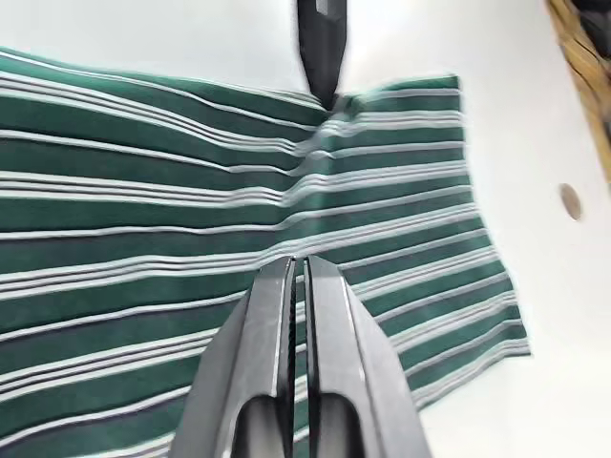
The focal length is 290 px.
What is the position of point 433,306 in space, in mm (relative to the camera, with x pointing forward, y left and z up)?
(201, -90, -42)

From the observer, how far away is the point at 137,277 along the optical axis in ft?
0.450

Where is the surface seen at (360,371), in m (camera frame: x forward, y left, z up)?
(0.059, -0.011, -0.025)

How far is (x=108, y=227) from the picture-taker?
0.136m

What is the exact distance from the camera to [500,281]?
23.4 centimetres

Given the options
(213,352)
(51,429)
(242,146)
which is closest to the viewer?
(213,352)

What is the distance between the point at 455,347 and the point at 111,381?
0.661 feet

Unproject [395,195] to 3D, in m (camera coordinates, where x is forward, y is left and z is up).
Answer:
(0.207, -0.065, 0.037)

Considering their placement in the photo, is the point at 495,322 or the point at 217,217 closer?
the point at 217,217

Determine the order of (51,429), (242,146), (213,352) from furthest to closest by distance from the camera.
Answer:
(242,146) → (51,429) → (213,352)

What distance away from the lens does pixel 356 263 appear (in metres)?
0.183

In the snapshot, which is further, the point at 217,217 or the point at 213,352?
the point at 217,217

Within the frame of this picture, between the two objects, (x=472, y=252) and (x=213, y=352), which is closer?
(x=213, y=352)

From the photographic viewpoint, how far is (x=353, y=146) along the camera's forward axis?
199mm

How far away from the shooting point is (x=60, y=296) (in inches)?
4.87

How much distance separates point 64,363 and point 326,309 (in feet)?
0.397

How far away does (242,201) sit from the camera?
0.162m

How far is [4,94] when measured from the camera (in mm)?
118

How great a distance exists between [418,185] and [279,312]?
182 mm

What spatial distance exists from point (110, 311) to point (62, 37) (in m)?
0.149

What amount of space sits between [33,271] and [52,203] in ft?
0.098

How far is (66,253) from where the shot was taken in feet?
0.418

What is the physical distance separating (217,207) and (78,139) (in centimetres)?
6.7
